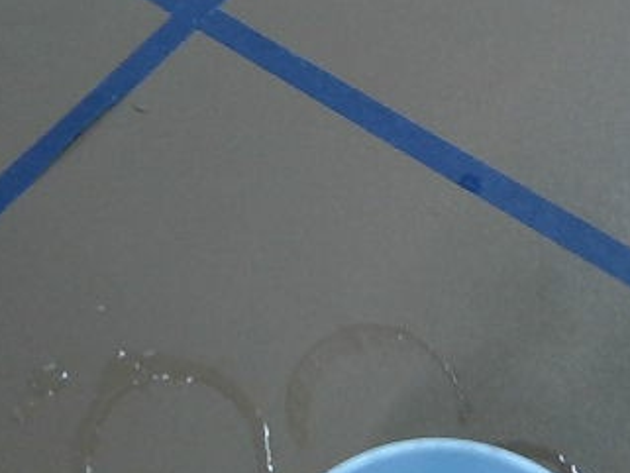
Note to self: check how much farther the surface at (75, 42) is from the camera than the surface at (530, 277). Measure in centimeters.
4.8 cm.
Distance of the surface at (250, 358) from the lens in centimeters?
23.4 cm.
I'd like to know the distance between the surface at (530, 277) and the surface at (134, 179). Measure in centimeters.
11.4 cm.
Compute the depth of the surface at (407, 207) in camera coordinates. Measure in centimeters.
25.0 cm.
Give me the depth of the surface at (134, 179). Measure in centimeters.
26.1 cm.
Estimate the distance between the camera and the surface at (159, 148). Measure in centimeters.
26.5 cm.
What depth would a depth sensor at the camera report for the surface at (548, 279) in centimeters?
23.7 cm.
